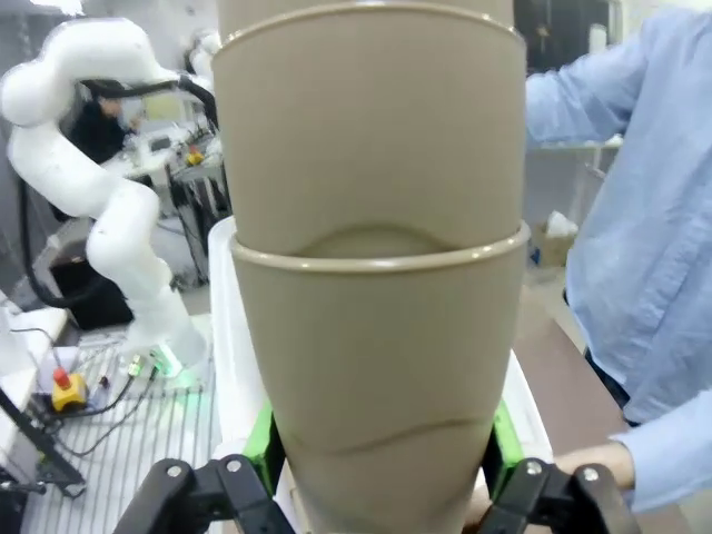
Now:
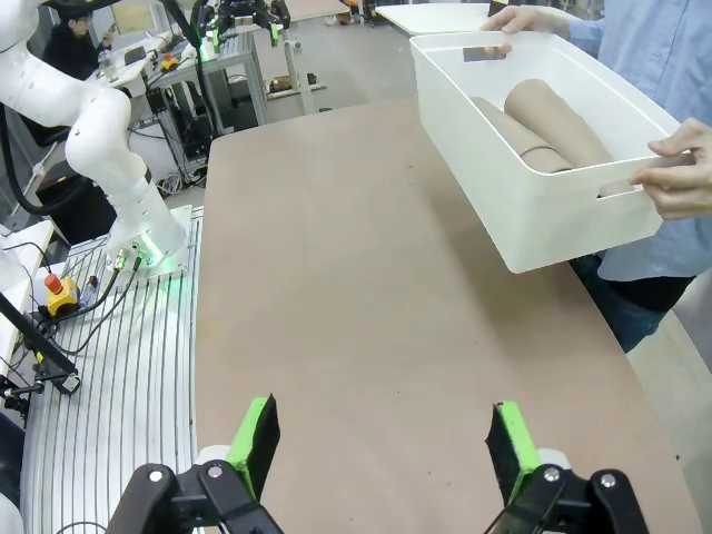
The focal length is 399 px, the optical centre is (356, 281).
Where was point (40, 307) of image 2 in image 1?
[45, 397]
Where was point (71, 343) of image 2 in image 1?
[77, 443]
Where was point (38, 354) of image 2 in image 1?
[40, 452]
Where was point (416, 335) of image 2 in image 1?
hidden
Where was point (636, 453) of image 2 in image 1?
out of view
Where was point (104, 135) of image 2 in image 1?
[130, 236]
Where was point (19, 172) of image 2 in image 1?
[33, 241]
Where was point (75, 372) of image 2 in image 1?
[79, 478]
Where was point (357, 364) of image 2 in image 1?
hidden
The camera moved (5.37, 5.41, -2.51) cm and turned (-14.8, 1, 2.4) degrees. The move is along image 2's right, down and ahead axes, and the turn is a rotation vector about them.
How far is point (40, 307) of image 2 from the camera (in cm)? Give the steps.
Match in image 1: (45, 397)
Lens distortion: too large to triangulate
Depth by eye ≈ 79.6 cm
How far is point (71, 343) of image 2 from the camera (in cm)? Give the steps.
Match in image 1: (77, 443)
Lens distortion: too large to triangulate
Depth by eye ≈ 75.4 cm
